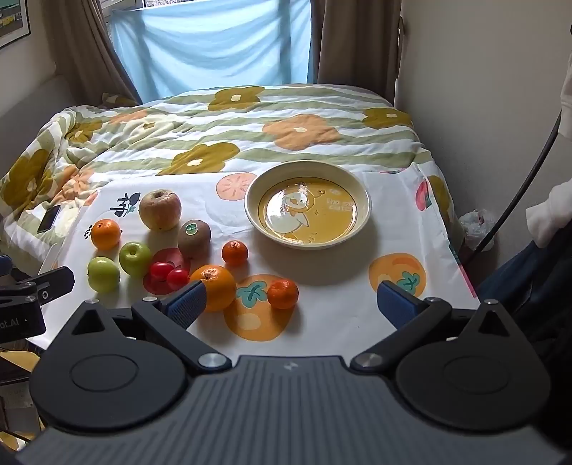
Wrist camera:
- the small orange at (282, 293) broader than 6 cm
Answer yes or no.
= no
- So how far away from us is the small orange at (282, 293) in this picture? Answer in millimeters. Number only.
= 310
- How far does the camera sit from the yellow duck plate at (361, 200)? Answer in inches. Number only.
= 16.8
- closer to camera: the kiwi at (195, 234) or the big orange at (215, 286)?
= big orange
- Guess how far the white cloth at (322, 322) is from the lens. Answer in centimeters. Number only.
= 31.3
